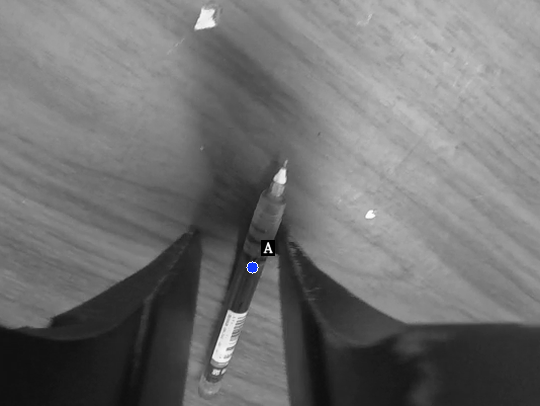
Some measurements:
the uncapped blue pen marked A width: 1.0 cm
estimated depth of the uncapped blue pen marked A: 14.6 cm
